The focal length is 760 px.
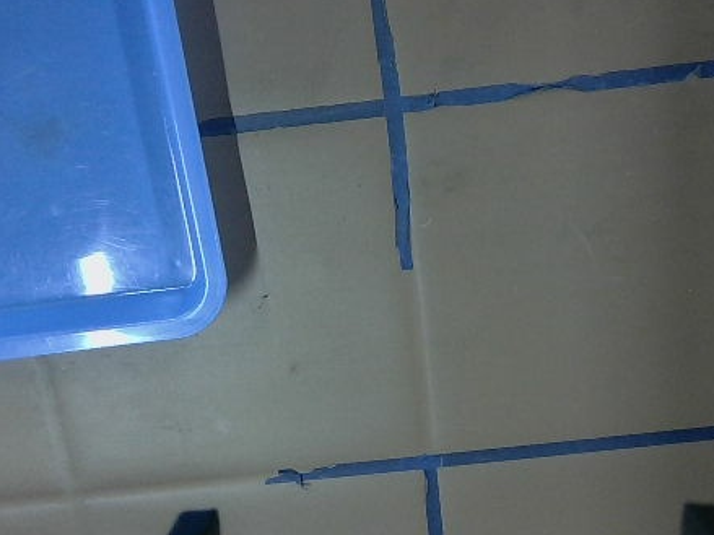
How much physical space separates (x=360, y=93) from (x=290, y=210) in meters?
0.083

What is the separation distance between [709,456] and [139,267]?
398mm

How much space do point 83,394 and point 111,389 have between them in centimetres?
1.9

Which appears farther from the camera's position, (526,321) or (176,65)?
(526,321)

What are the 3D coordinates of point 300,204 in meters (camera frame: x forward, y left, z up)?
(0.467, 0.035, 0.039)

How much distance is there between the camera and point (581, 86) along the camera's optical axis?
439mm

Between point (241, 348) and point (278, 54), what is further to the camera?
point (241, 348)

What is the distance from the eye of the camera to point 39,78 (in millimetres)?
453

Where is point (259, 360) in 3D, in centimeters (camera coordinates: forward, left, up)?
(49.9, 6.3, -6.0)

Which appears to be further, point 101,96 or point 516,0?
point 101,96

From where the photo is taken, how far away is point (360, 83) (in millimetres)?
445

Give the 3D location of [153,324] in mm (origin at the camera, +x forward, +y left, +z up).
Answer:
(460, 122, -34)

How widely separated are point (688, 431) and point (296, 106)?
33.4 centimetres

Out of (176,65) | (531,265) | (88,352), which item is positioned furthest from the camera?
(88,352)

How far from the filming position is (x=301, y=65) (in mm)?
443

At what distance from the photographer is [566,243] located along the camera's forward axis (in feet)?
1.532

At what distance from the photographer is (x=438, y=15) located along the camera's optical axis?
43.1 cm

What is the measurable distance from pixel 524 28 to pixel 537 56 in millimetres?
18

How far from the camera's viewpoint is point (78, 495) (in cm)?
53.6

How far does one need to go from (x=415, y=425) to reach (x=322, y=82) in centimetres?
23.2

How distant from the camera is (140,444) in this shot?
0.522 metres

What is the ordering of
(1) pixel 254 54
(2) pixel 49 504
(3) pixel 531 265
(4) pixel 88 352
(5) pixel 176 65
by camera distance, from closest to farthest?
1. (5) pixel 176 65
2. (1) pixel 254 54
3. (3) pixel 531 265
4. (4) pixel 88 352
5. (2) pixel 49 504

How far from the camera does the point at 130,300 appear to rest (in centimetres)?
48.5
